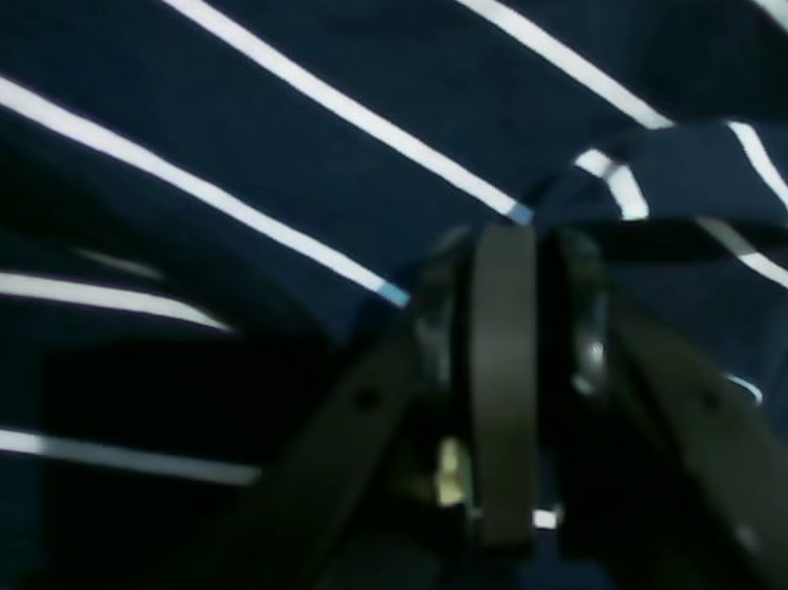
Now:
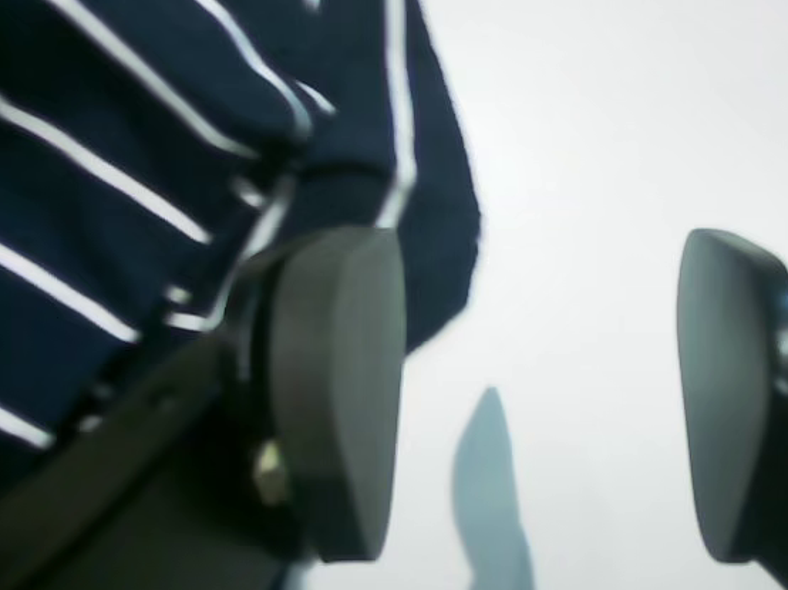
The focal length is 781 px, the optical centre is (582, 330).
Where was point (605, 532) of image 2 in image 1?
hidden
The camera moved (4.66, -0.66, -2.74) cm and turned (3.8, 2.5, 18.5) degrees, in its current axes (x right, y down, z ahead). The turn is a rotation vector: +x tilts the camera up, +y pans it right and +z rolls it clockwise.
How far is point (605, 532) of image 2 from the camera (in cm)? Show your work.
Match in image 1: hidden, so can't triangulate
Depth by eye ≈ 21.7 cm
